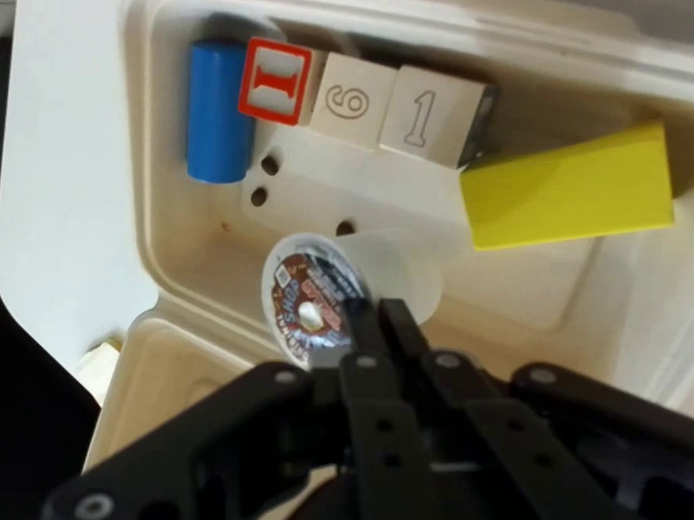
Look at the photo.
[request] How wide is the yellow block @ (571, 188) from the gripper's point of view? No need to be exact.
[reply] 0.03m
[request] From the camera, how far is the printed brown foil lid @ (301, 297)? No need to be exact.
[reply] 0.17m
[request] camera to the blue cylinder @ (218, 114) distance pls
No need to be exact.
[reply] 0.26m
